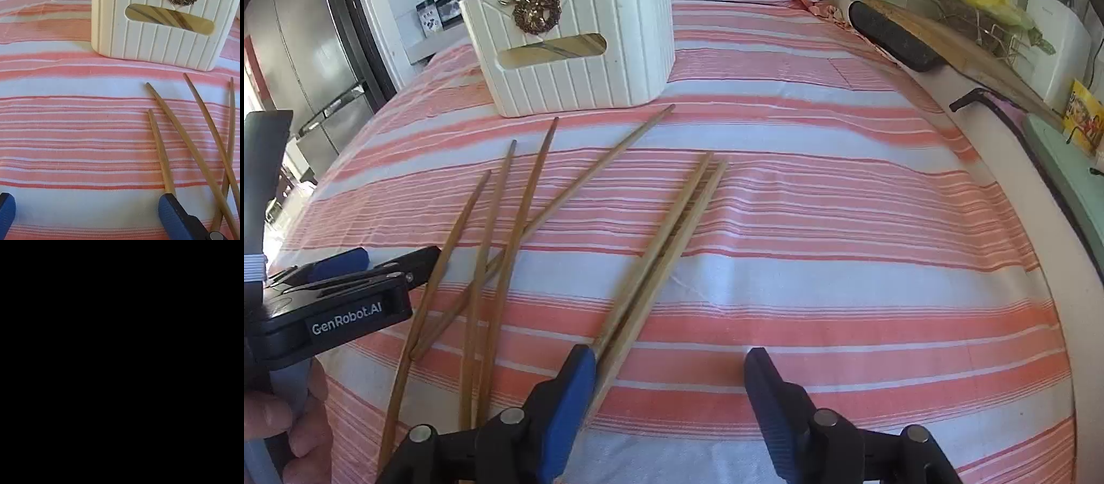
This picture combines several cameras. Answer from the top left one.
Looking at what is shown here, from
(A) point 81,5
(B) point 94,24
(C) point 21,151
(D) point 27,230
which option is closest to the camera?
(D) point 27,230

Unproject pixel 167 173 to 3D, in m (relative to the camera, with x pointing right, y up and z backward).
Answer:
(0.033, -0.035, -0.128)

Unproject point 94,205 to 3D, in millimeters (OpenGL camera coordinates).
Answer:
(-14, -51, -109)

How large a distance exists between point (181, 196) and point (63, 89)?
129 mm

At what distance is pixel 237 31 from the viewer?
1.265 feet

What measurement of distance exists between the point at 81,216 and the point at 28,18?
12.32 inches

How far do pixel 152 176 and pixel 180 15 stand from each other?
0.509ft

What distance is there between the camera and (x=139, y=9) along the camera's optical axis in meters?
0.170

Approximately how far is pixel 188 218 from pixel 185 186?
0.041 metres

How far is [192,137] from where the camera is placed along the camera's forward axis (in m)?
0.154

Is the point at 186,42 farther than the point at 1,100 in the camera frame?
Yes

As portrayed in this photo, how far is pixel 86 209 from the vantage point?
0.348 ft

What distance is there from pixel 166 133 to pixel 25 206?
11.4 cm

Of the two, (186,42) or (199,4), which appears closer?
(199,4)

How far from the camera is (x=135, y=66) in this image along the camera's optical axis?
204 millimetres

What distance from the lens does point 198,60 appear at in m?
0.214

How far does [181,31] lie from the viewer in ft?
0.612

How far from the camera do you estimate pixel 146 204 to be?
0.114 metres

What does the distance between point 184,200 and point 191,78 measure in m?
0.138

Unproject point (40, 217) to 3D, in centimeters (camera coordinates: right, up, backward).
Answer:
(-4.5, -5.7, -9.8)

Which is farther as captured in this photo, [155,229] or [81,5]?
[81,5]

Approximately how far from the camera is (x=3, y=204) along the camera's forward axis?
0.084 metres

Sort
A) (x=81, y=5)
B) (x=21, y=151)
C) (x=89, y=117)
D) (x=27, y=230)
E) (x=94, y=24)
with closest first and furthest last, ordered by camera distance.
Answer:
1. (x=27, y=230)
2. (x=21, y=151)
3. (x=89, y=117)
4. (x=94, y=24)
5. (x=81, y=5)
